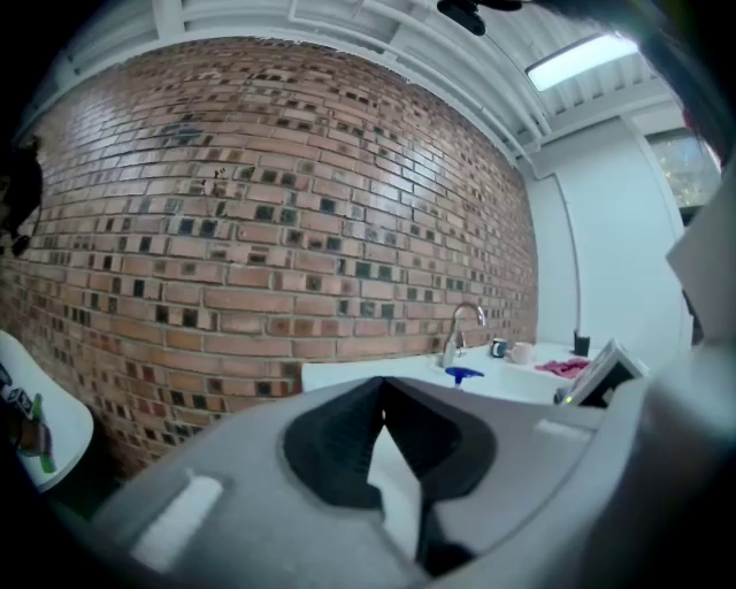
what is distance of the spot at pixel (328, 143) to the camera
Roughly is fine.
47 cm from the camera.
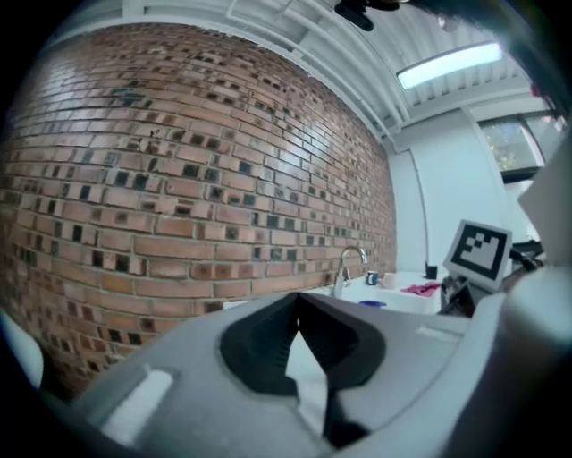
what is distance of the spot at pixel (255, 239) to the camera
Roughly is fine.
45 cm from the camera.
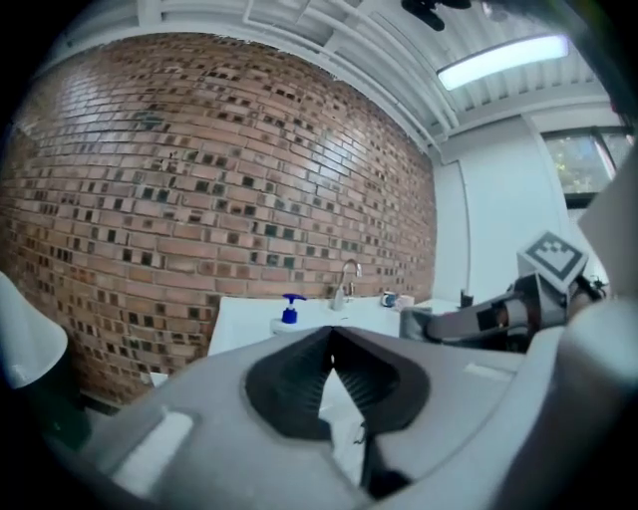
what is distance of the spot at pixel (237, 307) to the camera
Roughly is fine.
50 cm from the camera.
